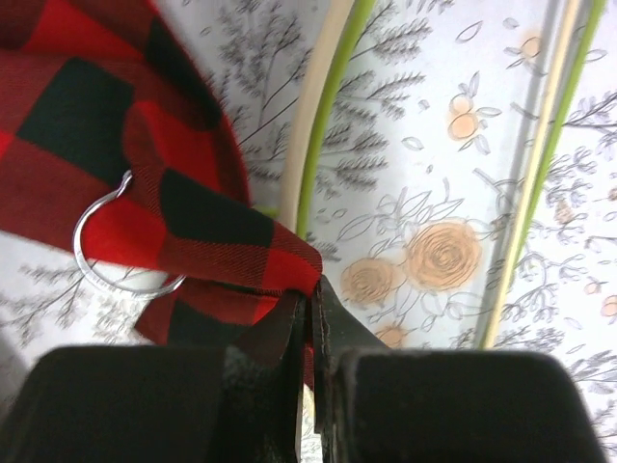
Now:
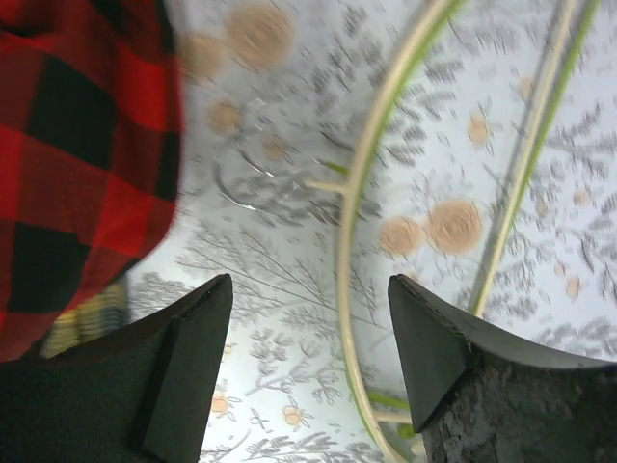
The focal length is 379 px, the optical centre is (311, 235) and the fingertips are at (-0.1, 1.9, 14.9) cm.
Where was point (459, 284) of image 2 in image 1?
[457, 325]
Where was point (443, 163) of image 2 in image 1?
[417, 176]
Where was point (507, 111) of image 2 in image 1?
[504, 87]
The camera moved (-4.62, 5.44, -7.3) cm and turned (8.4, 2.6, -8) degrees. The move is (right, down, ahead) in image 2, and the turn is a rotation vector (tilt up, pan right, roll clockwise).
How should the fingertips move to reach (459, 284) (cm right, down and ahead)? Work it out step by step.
In image 1: (457, 325)
Lens distortion: small
With the camera's turn undone = (457, 325) rotated by (-8.4, -2.6, 8) degrees = (426, 404)
Shift in y = 404 - 284 = 120 px
Pixels from centre = 404 - 235 = 169 px
Depth = (focal length * move down - pixels from centre * move ahead) / shift = (379 * 5.44 - 169 * (-7.3)) / 120 = (2061.76 - (-1233.7)) / 120 = 3295.46 / 120 = 27.5 cm
Right of the camera = (x - centre x) * depth / focal length = (459 - 311) * 27.5 / 379 = 10.7 cm
Down from the camera = (y - centre y) * depth / focal length = (284 - 235) * 27.5 / 379 = 3.6 cm
Offset = (right, down, depth) - fingertips = (10.7, 3.6, 27.5) - (-0.1, 1.9, 14.9) = (10.8, 1.7, 12.6) cm
Would the fingertips close on that exact spot? no
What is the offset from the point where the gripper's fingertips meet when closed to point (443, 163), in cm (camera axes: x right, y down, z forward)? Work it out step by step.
In image 1: (417, 176)
Lens distortion: small
With the camera's turn undone = (417, 176) rotated by (-8.4, -2.6, 8) degrees = (401, 246)
Shift in y = 246 - 163 = 83 px
Pixels from centre = 246 - 235 = 11 px
Depth = (focal length * move down - pixels from centre * move ahead) / shift = (379 * 5.44 - 11 * (-7.3)) / 83 = (2061.76 - (-80.3)) / 83 = 2142.06 / 83 = 25.8 cm
Right of the camera: about 9.1 cm
Down from the camera: about -5.0 cm
Offset = (right, down, depth) - fingertips = (9.1, -5.0, 25.8) - (-0.1, 1.9, 14.9) = (9.2, -6.9, 10.9) cm
Would the fingertips close on that exact spot? no
